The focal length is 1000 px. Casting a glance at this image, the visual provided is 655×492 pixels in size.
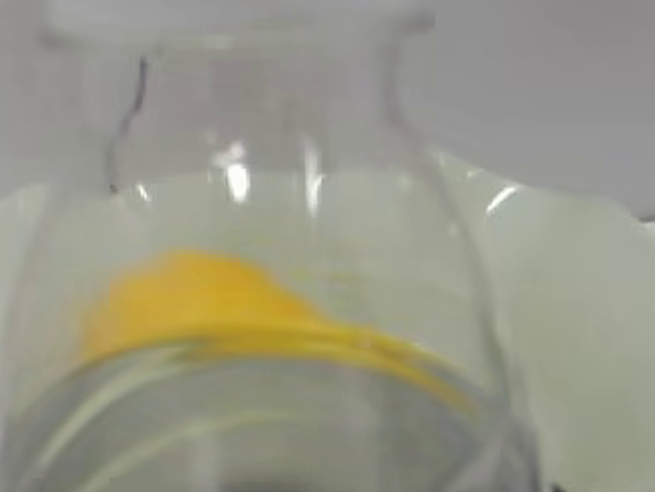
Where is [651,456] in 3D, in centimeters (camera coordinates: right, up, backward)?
(7.1, -4.7, -22.8)

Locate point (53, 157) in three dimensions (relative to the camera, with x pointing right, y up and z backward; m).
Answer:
(-0.094, 0.031, -0.338)

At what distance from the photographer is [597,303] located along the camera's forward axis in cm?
27.7

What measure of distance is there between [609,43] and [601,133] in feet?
0.112

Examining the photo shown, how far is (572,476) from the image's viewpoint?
246 millimetres

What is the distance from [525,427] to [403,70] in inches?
5.55

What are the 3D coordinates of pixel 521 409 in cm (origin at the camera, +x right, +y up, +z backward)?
(5.4, -4.6, -28.5)

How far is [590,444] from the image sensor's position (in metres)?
0.254

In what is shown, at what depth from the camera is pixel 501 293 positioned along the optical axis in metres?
0.305

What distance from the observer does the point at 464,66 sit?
1.196 feet

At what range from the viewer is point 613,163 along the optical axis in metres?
0.402

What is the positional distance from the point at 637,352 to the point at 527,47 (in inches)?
5.82

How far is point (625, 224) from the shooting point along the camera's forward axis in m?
0.284

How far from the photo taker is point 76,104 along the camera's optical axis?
0.336 meters

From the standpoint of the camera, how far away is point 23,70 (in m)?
0.322
